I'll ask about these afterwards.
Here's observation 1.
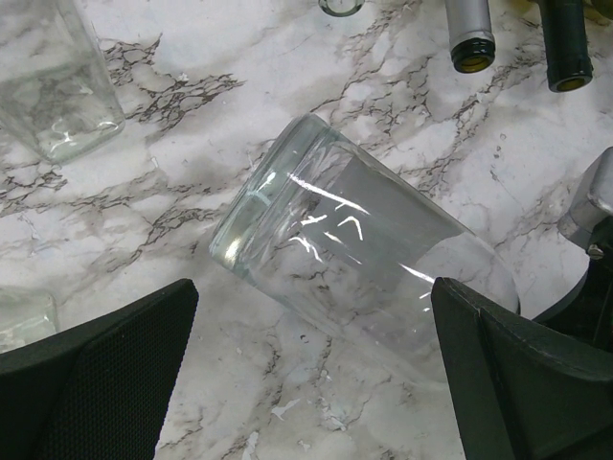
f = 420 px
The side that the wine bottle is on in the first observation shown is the right.
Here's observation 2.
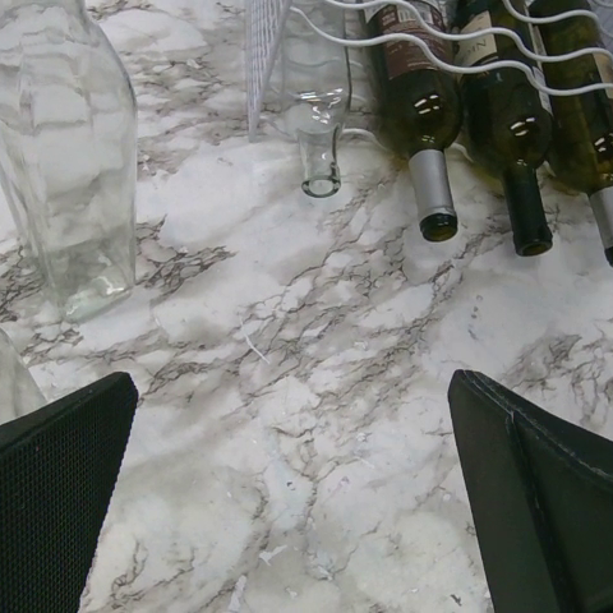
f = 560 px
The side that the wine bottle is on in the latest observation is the right.
